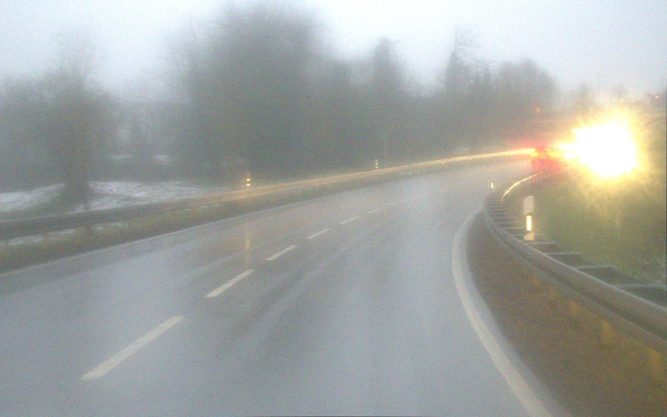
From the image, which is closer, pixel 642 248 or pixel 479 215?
pixel 479 215

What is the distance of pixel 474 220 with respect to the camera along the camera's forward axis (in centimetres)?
1495

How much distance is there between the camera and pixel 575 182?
14.7 m

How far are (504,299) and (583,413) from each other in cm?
683

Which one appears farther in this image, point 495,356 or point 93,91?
point 93,91

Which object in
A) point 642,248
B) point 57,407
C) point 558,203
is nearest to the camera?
point 57,407

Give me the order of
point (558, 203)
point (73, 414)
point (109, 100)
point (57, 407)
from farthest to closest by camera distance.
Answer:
point (109, 100) → point (558, 203) → point (57, 407) → point (73, 414)

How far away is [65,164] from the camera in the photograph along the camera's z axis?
60482 mm

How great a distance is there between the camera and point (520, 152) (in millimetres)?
14889

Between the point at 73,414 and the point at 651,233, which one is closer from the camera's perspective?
the point at 73,414

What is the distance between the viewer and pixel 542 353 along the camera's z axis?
11.1 m

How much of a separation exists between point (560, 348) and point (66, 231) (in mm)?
13627

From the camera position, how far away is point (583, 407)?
346 inches

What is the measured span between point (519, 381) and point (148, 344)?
3587 mm

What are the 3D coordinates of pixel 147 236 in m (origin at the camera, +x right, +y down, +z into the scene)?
(-4.37, 0.76, 28.40)

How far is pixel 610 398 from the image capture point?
896 centimetres

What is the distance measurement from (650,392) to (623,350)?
1.98m

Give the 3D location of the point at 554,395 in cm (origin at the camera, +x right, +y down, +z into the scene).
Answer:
(161, 137, 859)

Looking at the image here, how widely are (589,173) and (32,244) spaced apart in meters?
12.0

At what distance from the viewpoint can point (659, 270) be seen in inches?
1025

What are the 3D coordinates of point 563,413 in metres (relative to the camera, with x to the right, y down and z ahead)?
(1.58, 1.41, 8.10)

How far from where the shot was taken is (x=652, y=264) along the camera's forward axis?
26532 mm

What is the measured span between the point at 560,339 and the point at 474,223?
3.17m
